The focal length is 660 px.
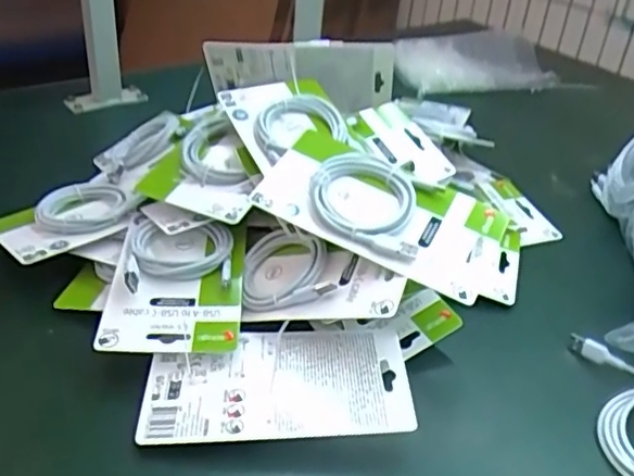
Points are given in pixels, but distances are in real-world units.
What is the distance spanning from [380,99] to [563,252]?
0.741ft

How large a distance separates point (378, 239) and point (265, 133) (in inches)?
5.23

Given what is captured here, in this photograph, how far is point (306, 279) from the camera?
1.599 feet

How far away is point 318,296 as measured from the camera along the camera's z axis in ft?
1.567

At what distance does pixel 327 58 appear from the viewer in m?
0.557

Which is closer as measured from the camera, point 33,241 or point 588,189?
point 33,241

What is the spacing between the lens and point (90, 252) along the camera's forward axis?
0.555 m

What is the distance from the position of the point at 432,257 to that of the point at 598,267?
0.231 metres

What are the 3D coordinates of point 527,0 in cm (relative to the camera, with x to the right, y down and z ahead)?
(42.3, -47.8, 133.6)

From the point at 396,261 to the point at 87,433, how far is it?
0.849ft

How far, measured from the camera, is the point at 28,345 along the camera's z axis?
54.6 centimetres

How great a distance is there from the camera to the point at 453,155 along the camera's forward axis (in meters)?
0.677

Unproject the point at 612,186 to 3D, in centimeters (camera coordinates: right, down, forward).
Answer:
(29.1, -5.1, 65.2)

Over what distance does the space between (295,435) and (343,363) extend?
6.9cm

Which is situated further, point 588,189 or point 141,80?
point 141,80

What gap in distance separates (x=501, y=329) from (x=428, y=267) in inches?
4.36

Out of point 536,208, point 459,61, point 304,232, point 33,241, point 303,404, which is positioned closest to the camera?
point 303,404

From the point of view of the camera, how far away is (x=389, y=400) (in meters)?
0.450

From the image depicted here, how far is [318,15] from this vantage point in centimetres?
88.2

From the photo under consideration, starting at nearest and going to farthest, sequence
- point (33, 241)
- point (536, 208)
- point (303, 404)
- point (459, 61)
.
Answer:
point (303, 404) → point (33, 241) → point (536, 208) → point (459, 61)

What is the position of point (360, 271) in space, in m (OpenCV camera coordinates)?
(0.032, 0.024, 0.486)

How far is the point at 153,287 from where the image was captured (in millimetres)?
512

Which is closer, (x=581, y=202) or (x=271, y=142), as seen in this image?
(x=271, y=142)
